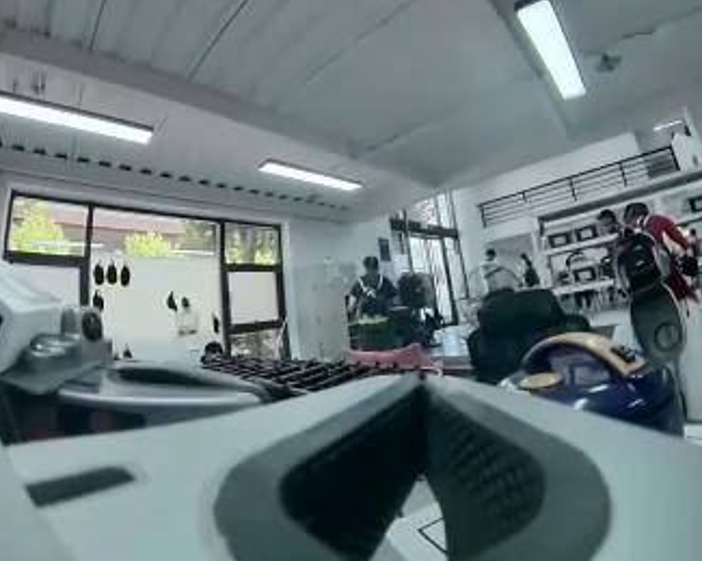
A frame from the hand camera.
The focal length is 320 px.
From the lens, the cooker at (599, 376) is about 0.350 meters away.
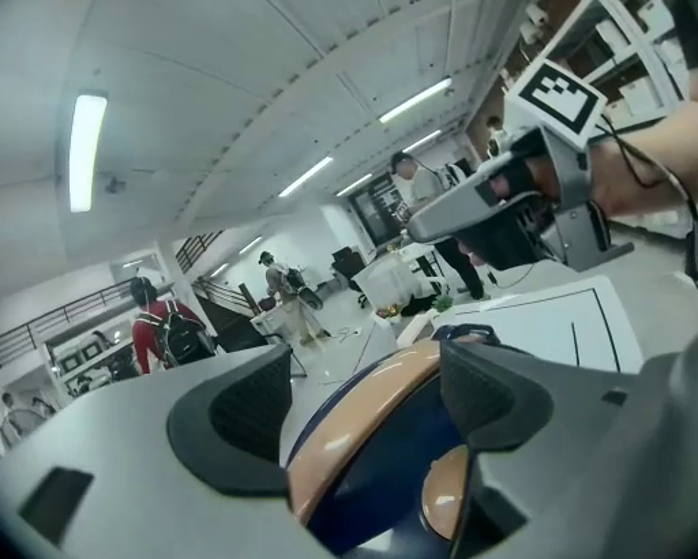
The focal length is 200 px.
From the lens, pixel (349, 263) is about 3.208 meters away.
